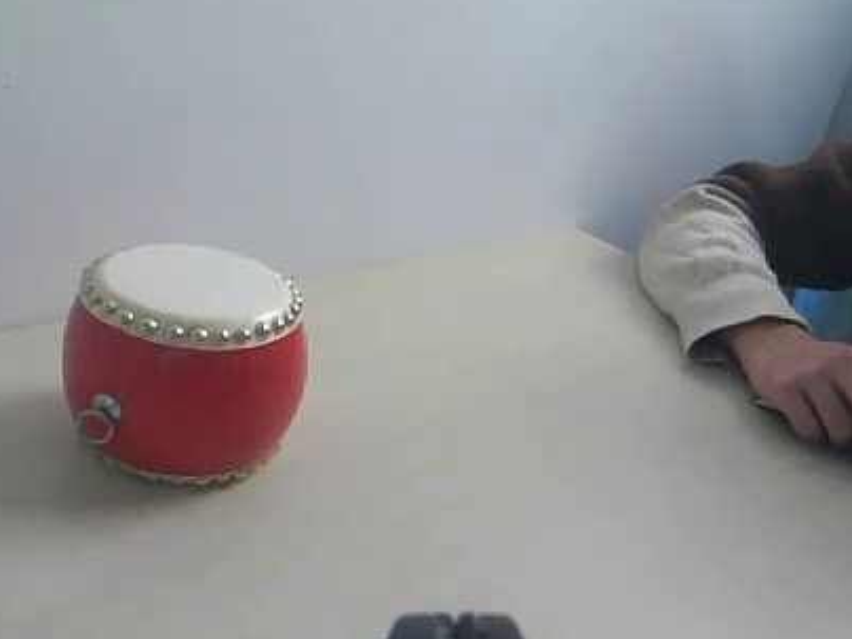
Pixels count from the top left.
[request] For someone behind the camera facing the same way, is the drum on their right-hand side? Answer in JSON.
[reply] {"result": "no"}
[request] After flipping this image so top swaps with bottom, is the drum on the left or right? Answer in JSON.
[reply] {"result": "left"}
